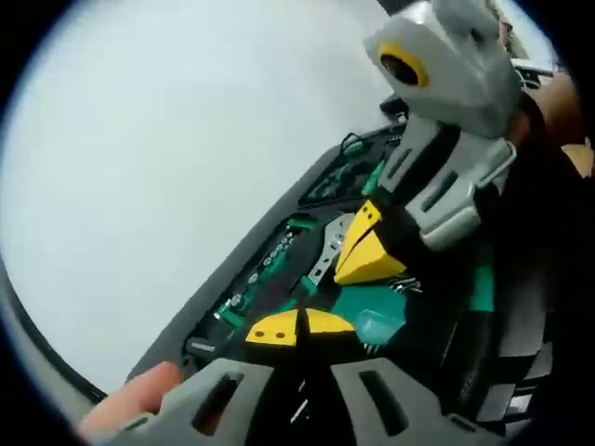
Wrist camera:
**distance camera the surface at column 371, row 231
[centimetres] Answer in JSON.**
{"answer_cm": 11.1}

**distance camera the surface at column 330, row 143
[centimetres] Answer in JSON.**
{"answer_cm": 73.4}

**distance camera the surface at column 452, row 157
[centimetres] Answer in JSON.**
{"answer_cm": 7.6}

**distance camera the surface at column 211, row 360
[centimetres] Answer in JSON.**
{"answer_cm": 14.8}

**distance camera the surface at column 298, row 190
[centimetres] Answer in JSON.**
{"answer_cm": 47.5}

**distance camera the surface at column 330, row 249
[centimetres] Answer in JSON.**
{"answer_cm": 19.5}

